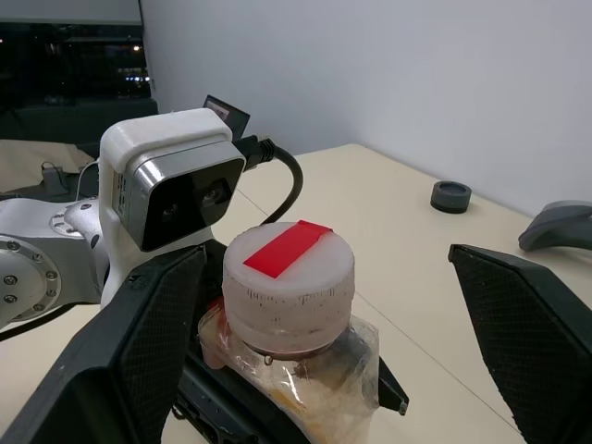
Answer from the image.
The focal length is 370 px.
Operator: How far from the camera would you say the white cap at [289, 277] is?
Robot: 9.1 centimetres.
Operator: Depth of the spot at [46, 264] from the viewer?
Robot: 18.8 centimetres.
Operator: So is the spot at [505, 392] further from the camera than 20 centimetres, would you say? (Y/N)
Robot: N.
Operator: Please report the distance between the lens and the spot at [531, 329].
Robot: 7.0 centimetres.
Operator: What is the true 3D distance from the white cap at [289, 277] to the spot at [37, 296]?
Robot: 17.0 centimetres.
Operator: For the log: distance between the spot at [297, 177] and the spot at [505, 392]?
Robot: 14.2 centimetres.
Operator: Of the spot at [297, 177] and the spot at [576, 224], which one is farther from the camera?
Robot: The spot at [576, 224].
